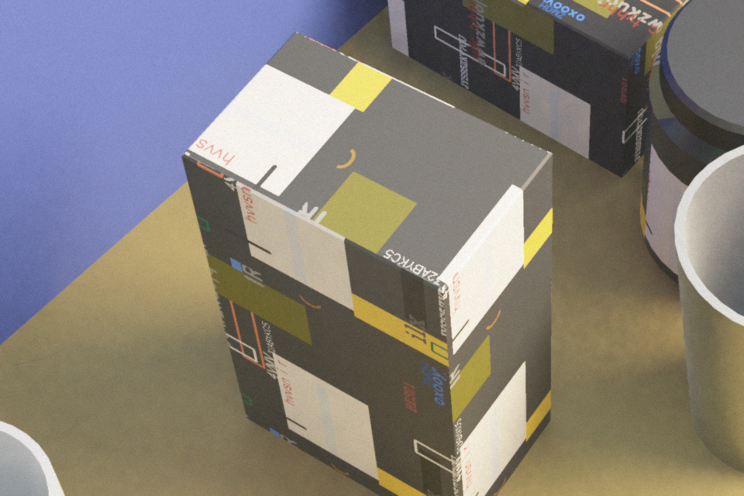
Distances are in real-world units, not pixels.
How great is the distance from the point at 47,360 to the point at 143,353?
3.7 cm

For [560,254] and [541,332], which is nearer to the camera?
[541,332]

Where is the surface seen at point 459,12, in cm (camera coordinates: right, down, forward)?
(3.4, -9.3, 74.0)

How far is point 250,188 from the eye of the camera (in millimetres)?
556

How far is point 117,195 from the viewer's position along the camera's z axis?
2.385 feet

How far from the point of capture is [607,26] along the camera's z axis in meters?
0.695

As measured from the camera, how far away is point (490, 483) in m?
0.652

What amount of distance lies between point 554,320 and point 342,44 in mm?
165

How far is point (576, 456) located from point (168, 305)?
6.62 inches

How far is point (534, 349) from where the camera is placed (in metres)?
0.626

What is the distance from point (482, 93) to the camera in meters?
0.769

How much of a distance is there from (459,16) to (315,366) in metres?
0.186

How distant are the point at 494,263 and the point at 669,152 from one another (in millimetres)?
126

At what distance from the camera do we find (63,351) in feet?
2.348

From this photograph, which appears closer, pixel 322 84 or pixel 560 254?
pixel 322 84

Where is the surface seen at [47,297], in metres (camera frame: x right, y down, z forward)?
(-0.125, 0.019, 0.727)

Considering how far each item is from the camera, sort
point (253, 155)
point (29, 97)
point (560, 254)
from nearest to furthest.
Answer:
point (253, 155)
point (29, 97)
point (560, 254)

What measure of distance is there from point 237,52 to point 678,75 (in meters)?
0.187

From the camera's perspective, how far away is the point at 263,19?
740 mm

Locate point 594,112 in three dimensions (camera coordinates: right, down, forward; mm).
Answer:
(86, -52, 724)

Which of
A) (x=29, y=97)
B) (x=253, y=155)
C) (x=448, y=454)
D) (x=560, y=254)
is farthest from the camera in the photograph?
(x=560, y=254)

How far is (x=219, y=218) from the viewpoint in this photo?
0.581 meters

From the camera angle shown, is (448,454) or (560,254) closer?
(448,454)
